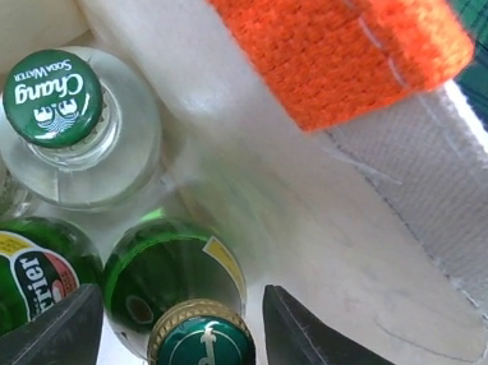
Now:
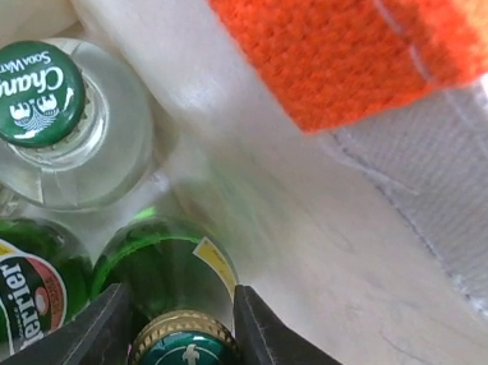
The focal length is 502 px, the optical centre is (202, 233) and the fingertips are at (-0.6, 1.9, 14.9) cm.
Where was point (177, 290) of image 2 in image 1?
[188, 283]
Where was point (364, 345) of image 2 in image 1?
[361, 334]
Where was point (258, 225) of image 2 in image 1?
[261, 223]
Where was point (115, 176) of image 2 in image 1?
[127, 177]
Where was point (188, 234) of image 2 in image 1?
[196, 232]
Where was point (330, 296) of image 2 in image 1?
[330, 291]
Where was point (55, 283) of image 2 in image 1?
[70, 277]
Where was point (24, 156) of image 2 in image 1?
[43, 157]
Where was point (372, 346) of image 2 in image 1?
[368, 335]
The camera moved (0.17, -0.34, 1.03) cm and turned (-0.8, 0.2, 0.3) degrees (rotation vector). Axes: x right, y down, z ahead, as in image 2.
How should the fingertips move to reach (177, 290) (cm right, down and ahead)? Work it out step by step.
In image 1: (188, 283)
Lens distortion: small
Corrected for the turn = (188, 283) rotated by (0.8, -0.2, -0.3) degrees = (187, 276)
Shift in y = 276 - 290 = -14 px
Pixels from centre = 276 - 233 = 43 px
Depth = (focal length * move down - pixels from centre * move ahead) / shift = (502 * (-0.34) - 43 * 1.03) / (-14) = (-170.68 - 44.29) / (-14) = -214.97 / (-14) = 15.4 cm
Right of the camera = (x - centre x) * depth / focal length = (177 - 202) * 15.4 / 502 = -0.8 cm
Down from the camera = (y - centre y) * depth / focal length = (290 - 233) * 15.4 / 502 = 1.7 cm
Offset = (right, down, depth) - fingertips = (-0.8, 1.7, 15.4) - (-0.6, 1.9, 14.9) = (-0.2, -0.2, 0.5) cm
Would the fingertips close on that exact spot? yes
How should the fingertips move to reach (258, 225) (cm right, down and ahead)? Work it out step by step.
In image 1: (261, 223)
Lens distortion: small
Corrected for the turn = (261, 223) rotated by (0.8, -0.2, -0.3) degrees = (259, 216)
Shift in y = 216 - 225 = -9 px, too small to triangulate
Estimated depth: about 20.8 cm
Right of the camera = (x - centre x) * depth / focal length = (258 - 202) * 20.8 / 502 = 2.3 cm
Down from the camera = (y - centre y) * depth / focal length = (225 - 233) * 20.8 / 502 = -0.3 cm
Offset = (right, down, depth) - fingertips = (2.3, -0.3, 20.8) - (-0.6, 1.9, 14.9) = (2.9, -2.2, 5.9) cm
Would the fingertips close on that exact spot? no
